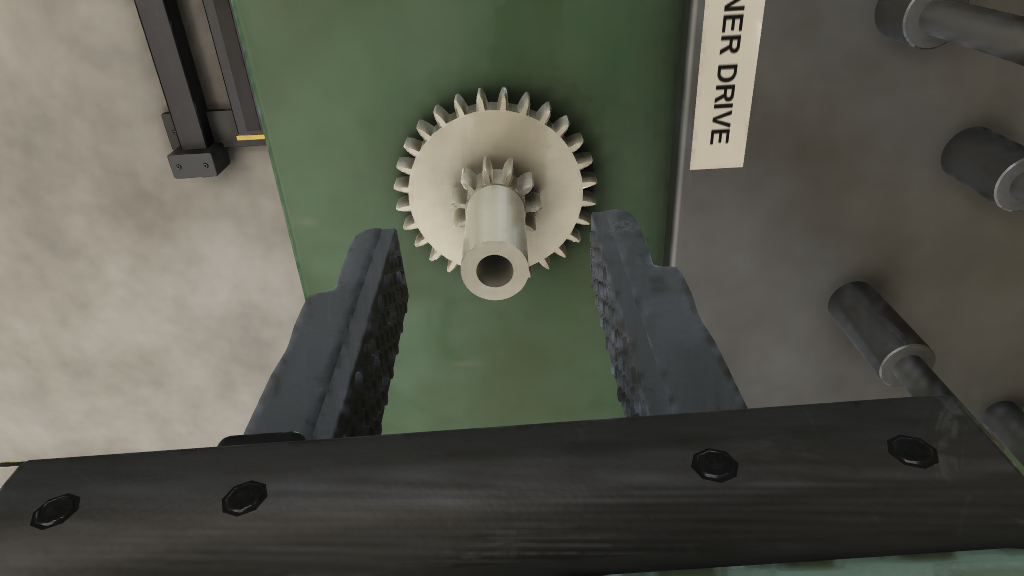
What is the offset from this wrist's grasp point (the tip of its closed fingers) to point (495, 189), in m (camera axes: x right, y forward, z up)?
(-0.001, 0.014, 0.018)

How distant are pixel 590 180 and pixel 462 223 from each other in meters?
0.04

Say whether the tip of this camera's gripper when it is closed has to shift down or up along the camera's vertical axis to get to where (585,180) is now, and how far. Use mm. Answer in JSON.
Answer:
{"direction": "up", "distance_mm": 23}

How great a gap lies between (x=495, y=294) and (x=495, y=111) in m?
0.05

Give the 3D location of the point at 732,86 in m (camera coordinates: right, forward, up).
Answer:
(0.059, 0.176, 0.054)

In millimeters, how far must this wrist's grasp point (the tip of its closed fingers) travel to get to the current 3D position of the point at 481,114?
43

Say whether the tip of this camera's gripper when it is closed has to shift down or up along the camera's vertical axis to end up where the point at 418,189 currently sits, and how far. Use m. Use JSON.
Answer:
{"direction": "up", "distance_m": 0.021}

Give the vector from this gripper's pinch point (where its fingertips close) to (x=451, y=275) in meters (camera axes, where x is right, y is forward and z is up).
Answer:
(-0.016, 0.052, -0.004)

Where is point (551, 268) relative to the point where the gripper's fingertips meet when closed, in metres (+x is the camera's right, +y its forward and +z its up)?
(0.017, 0.052, -0.002)

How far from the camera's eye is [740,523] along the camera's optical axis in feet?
0.21

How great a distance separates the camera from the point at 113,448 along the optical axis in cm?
140.9

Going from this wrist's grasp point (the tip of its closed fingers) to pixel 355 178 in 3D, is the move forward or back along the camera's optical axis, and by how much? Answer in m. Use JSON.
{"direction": "forward", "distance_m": 0.035}

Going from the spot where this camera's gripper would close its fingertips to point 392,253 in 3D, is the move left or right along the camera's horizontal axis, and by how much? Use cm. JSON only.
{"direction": "left", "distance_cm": 2.4}

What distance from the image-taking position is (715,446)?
7.2cm

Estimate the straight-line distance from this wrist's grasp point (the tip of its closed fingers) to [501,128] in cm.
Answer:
4.1

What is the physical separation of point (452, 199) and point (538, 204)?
0.079 ft

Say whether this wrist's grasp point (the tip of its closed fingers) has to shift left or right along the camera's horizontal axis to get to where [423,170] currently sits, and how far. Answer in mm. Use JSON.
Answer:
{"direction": "left", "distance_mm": 22}

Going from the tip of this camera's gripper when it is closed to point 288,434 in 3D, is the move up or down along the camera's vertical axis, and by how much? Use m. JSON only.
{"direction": "down", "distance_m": 0.029}

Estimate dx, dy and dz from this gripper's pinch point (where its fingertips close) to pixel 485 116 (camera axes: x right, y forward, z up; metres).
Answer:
(-0.004, 0.018, 0.039)

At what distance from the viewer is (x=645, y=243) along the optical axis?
143 mm
